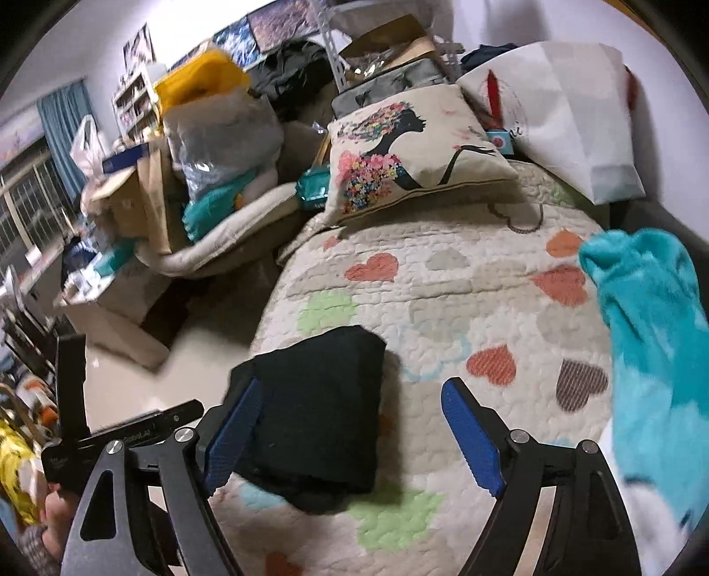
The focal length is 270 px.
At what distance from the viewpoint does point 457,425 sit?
92 millimetres

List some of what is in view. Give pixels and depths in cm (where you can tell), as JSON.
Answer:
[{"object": "turquoise fleece blanket", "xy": [652, 355]}, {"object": "cream quilt", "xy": [448, 284], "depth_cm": 39.3}, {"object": "white bag", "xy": [572, 120]}, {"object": "cushion", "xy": [412, 146], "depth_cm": 42.3}]

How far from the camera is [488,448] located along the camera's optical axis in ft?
0.221

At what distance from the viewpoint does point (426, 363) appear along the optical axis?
32.7 cm

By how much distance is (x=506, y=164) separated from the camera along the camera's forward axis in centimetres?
37.0

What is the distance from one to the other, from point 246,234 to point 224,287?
803 mm

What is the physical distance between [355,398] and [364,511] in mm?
124

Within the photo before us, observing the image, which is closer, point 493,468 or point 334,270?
point 493,468

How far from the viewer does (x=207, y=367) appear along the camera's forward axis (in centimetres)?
92.6

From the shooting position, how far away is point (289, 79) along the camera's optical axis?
723 millimetres

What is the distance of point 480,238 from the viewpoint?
440 millimetres

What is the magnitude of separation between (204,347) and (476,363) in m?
1.048

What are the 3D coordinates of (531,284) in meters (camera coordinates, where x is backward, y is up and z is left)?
(-0.342, 0.031, -0.270)

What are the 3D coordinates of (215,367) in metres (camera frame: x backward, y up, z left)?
(-0.917, -0.232, 0.509)

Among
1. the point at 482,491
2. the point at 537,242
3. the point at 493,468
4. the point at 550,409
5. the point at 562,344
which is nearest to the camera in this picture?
the point at 493,468

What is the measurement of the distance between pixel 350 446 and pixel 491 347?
0.213 metres

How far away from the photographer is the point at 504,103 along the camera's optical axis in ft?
1.285

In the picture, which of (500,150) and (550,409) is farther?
(500,150)
